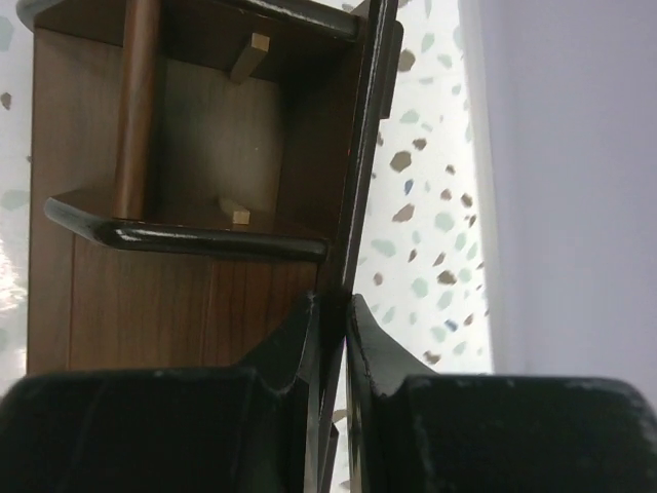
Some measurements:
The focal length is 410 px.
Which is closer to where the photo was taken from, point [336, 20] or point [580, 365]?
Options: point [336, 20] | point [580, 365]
point [336, 20]
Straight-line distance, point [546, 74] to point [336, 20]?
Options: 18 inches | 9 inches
9 inches
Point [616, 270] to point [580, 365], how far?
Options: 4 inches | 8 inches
4 inches
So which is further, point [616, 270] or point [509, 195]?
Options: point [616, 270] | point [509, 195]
point [509, 195]
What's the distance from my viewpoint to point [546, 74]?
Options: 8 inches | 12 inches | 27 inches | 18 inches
12 inches
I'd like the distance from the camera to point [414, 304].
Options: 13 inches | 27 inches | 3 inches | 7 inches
13 inches
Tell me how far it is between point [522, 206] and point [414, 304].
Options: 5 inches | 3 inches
5 inches
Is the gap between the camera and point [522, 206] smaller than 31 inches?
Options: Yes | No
Yes
